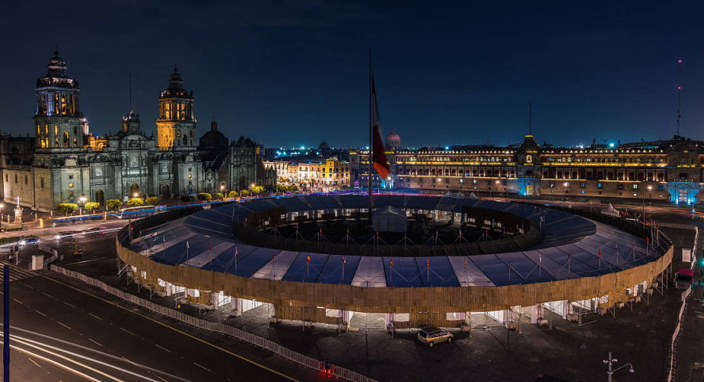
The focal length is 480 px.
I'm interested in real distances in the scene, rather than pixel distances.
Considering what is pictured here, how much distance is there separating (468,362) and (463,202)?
44.9 meters

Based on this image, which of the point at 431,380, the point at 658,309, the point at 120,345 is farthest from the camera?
the point at 658,309

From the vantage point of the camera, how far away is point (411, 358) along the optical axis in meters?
36.6

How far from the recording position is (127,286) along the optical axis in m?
55.8

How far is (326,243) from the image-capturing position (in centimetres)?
5023

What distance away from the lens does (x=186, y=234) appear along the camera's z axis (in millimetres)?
55691

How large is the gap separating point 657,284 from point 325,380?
4130 cm

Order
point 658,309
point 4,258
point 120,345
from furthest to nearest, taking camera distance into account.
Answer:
point 4,258, point 658,309, point 120,345

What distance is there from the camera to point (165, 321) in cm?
4499

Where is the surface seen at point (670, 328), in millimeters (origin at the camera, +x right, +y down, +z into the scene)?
(27913, 12069, 42159)

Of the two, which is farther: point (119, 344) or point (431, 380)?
point (119, 344)

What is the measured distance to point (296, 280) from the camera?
4257 centimetres

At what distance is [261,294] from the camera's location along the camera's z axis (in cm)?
4272

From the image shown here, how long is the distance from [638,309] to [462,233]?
24077 millimetres

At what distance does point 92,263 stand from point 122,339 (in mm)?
30856

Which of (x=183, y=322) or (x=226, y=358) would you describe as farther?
(x=183, y=322)

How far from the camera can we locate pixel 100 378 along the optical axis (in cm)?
3436

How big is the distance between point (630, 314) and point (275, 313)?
33.2 metres

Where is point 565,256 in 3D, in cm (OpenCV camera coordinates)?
(2076, 636, 4696)

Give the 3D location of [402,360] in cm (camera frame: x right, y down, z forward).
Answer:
(385, 1280, 3643)

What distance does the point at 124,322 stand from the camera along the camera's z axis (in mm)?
44930

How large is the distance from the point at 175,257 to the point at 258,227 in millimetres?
21589
